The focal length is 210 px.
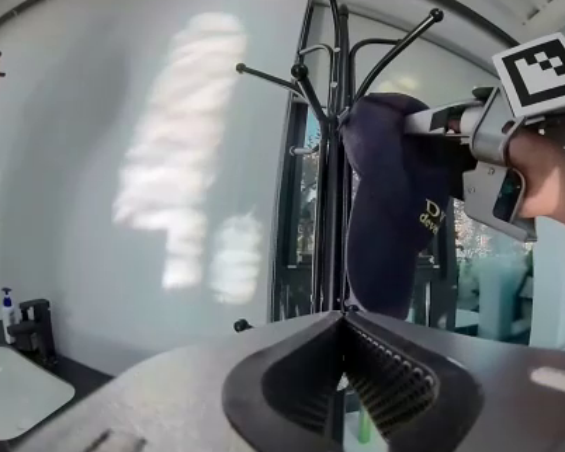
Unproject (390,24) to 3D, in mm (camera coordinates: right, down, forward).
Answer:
(567, -1228, 844)

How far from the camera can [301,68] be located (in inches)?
8.00

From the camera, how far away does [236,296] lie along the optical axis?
524mm

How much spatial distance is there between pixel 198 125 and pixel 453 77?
139.1 centimetres

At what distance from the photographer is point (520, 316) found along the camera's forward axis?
92.0 cm

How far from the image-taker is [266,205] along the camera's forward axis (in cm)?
54.6

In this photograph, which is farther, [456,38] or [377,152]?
[456,38]

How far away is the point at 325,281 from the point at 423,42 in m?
1.544

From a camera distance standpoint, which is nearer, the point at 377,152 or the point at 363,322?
the point at 363,322

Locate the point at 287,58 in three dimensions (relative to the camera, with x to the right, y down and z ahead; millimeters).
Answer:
(-12, -557, 598)

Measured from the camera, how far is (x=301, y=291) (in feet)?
2.561

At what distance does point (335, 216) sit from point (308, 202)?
54.8 cm

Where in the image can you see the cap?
(385, 201)

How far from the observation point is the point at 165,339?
509mm

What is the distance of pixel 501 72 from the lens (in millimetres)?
79

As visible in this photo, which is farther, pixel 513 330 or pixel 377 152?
pixel 513 330

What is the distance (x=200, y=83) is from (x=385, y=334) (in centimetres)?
76.1

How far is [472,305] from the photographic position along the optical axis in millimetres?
1046
